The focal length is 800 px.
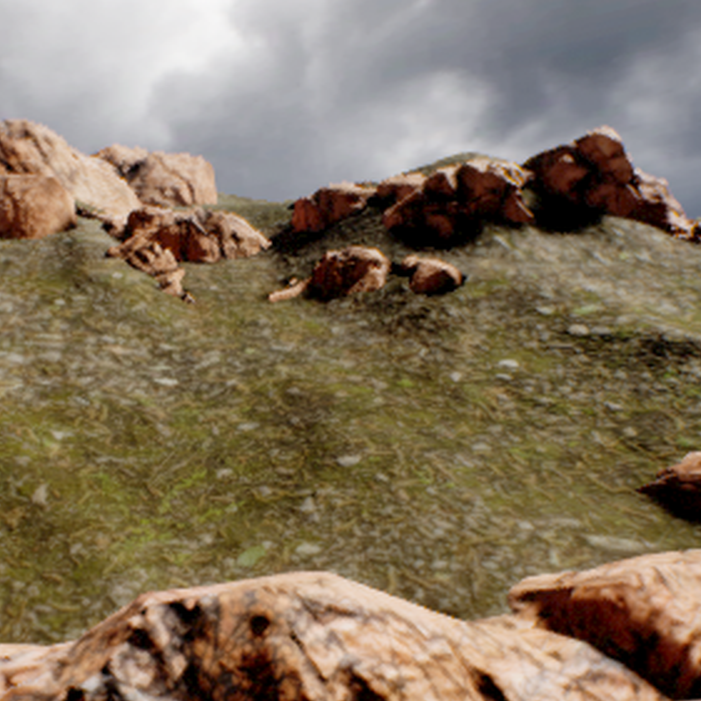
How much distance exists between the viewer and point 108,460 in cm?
3945

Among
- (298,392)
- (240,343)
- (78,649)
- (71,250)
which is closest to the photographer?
(78,649)

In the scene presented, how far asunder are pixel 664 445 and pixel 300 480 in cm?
1781

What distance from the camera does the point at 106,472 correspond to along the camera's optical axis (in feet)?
126

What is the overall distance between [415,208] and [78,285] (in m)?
27.7

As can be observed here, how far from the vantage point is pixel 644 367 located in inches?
1909

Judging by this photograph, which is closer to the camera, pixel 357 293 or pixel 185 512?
pixel 185 512

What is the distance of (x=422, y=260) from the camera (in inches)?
2378

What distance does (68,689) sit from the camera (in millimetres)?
19443

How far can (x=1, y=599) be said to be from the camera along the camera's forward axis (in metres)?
29.6

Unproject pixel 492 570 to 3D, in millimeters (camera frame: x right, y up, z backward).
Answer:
(5277, -8569, -31760)

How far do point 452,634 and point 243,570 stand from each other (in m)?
10.5

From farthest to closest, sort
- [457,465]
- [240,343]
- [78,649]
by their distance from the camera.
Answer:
[240,343] > [457,465] > [78,649]

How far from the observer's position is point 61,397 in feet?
146

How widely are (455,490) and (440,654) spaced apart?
49.1 ft

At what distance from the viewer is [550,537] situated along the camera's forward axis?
113 feet

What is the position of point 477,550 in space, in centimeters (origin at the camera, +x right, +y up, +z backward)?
(488, -809, -3290)

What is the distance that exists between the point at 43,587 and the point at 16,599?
1.19m

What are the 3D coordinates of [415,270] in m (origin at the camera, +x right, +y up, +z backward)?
(4.27, 5.63, -60.35)

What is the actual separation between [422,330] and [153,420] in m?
19.6

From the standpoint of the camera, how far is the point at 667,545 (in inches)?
1364

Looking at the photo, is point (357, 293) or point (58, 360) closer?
point (58, 360)

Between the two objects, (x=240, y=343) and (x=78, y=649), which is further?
(x=240, y=343)
